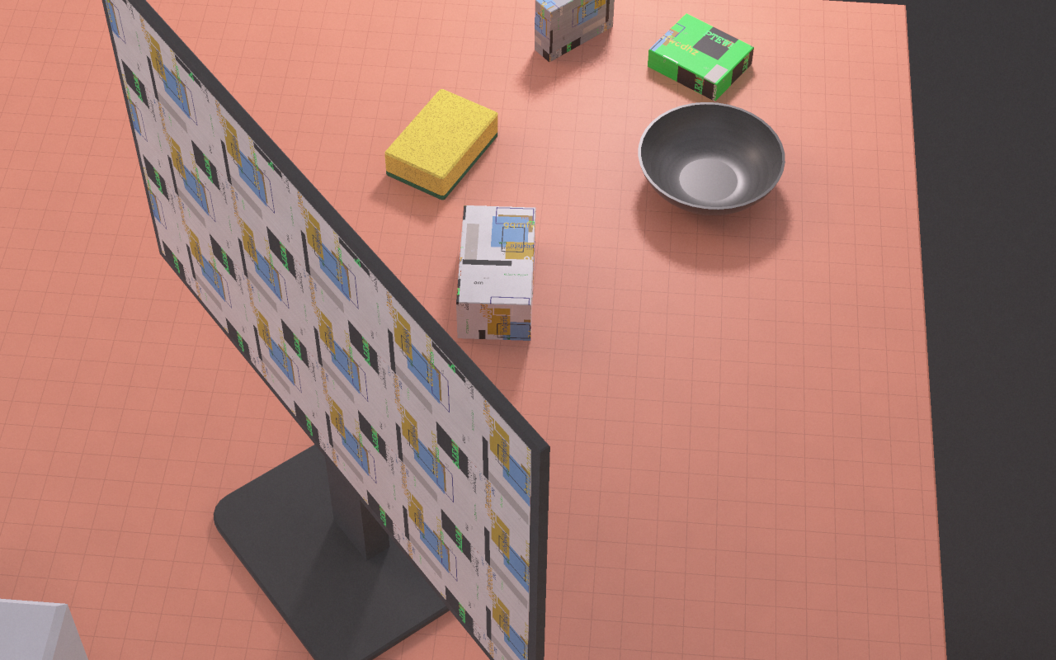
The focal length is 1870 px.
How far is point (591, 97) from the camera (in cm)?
207.3
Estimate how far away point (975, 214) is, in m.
3.08
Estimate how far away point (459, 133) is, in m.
1.99
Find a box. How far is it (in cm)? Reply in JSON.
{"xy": [700, 57], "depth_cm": 207.4}
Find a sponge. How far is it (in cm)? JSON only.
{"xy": [441, 143], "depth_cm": 197.9}
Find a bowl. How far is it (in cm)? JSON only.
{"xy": [711, 157], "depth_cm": 201.2}
